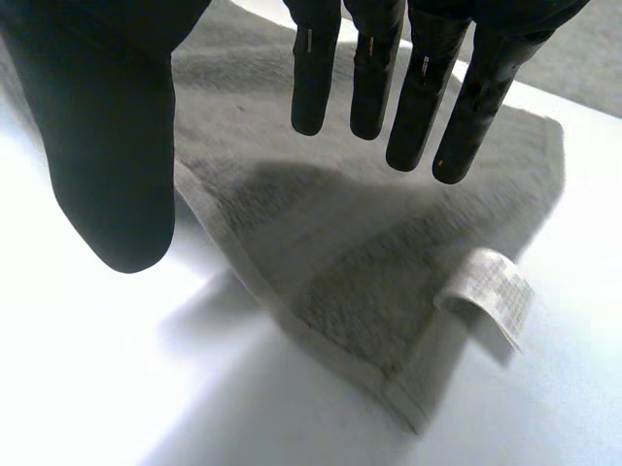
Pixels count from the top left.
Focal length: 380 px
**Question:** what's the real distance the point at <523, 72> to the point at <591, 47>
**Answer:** roughly 0.082 metres

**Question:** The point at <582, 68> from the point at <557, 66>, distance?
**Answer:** ~0.030 metres

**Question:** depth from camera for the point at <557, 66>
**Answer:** Somewhere near 0.537 metres.

